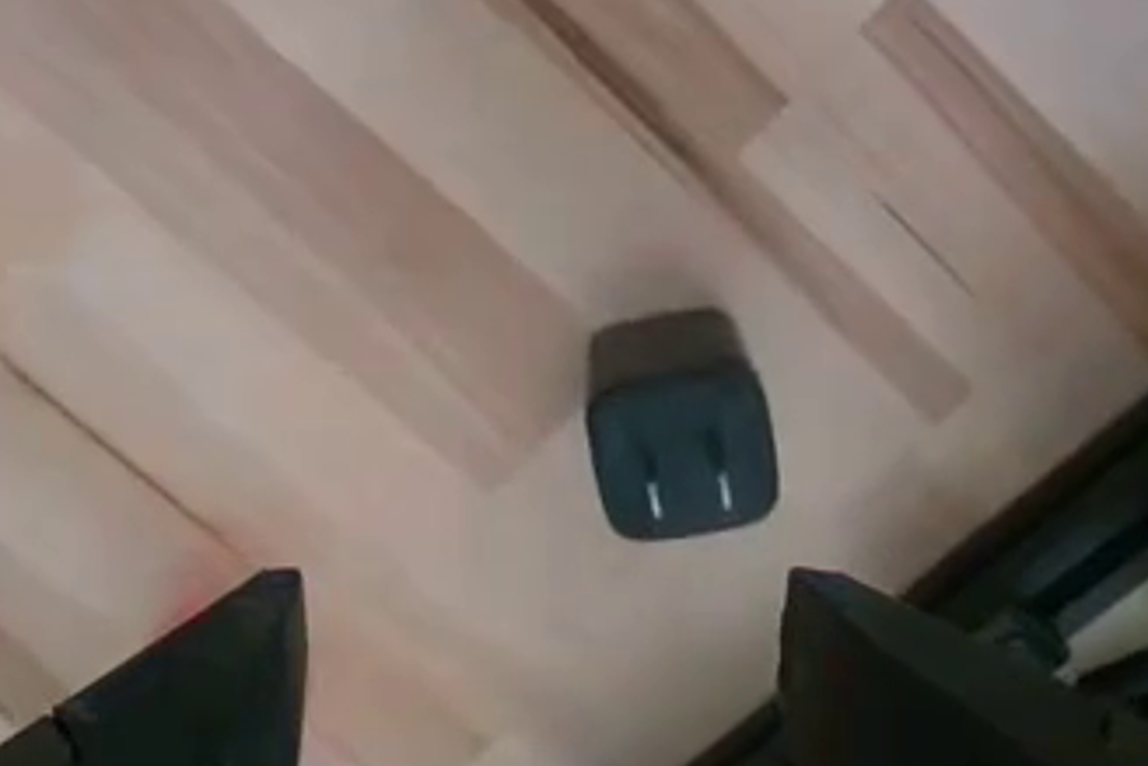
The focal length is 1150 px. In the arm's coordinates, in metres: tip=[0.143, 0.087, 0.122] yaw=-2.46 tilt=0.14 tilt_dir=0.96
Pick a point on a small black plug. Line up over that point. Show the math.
Small black plug: pixel (684, 438)
Going straight down, the gripper lands at: (599, 272)
Error right in the picture ≈ 0.017 m
Error up in the picture ≈ -0.019 m
Picture right, in the arm's axes = (cos(yaw), sin(yaw)) = (cos(-2.46), sin(-2.46)) = (-0.777, -0.630)
Picture up, in the arm's axes = (-sin(yaw), cos(yaw)) = (0.630, -0.777)
Move = error right × picture right + error up × picture up = 0.017 × (-0.777, -0.630) + (-0.019) × (0.630, -0.777) = (-0.025, 0.004) m
Goal = tip + move = (0.143, 0.087) + (-0.025, 0.004) = (0.118, 0.091) m
Distance to move = √((-0.025)² + 0.004²) = 0.025 m
Lined up already (within 0.02 m)? 0.025 ≥ 0.02, so no
